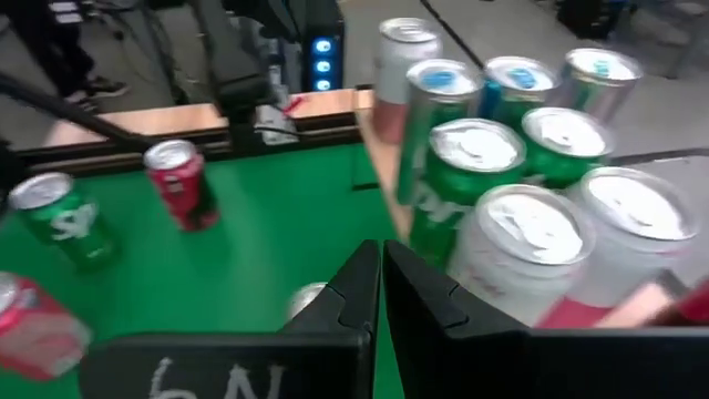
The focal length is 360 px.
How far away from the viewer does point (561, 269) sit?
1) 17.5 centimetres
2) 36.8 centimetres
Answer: 1
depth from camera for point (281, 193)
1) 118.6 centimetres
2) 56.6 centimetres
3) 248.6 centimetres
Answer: 2
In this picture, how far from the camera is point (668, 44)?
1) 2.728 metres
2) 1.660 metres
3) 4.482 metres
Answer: 1
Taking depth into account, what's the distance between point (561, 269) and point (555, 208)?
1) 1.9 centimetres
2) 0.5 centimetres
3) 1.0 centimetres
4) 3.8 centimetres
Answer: 4
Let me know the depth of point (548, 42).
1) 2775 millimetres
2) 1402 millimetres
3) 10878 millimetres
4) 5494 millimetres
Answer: 1
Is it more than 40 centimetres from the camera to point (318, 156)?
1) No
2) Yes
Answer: 2
